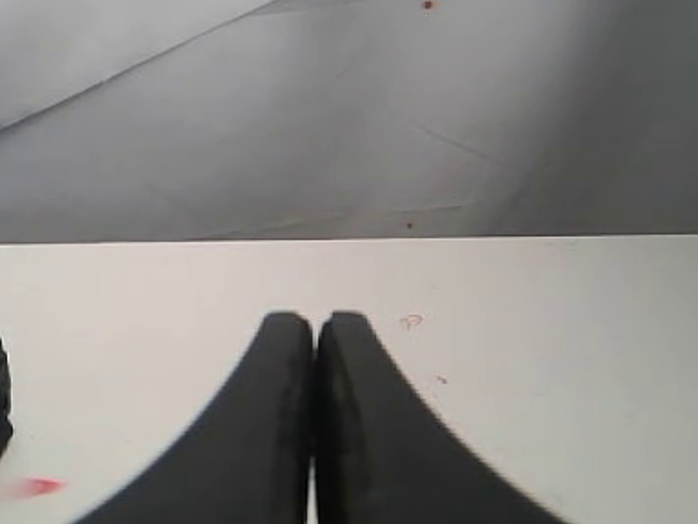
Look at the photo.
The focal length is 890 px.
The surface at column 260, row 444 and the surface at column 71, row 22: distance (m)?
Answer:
0.892 m
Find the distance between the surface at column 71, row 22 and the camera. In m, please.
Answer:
0.890 m
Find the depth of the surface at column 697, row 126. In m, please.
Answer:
0.989 m
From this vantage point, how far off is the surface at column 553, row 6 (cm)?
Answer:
92.3 cm
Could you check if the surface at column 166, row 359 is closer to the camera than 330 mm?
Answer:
no
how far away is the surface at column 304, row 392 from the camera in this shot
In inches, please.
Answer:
3.8 in
